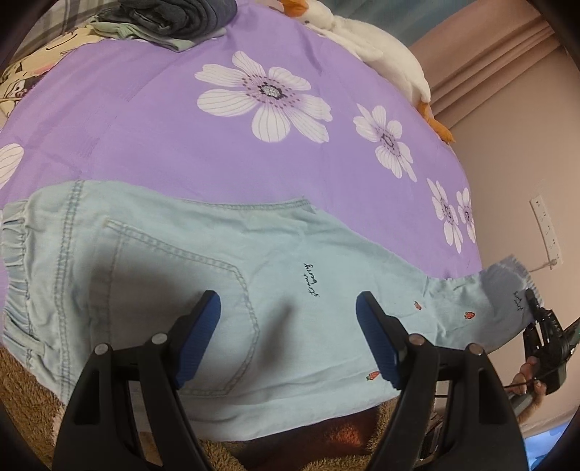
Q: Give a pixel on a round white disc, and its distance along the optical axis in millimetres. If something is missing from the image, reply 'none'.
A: none
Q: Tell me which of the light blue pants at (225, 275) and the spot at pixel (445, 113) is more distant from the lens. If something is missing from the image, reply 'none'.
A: The spot at pixel (445, 113).
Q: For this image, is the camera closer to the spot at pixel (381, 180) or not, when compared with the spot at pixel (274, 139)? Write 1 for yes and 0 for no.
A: 0
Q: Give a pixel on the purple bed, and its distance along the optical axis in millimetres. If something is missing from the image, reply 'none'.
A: (152, 120), 172mm
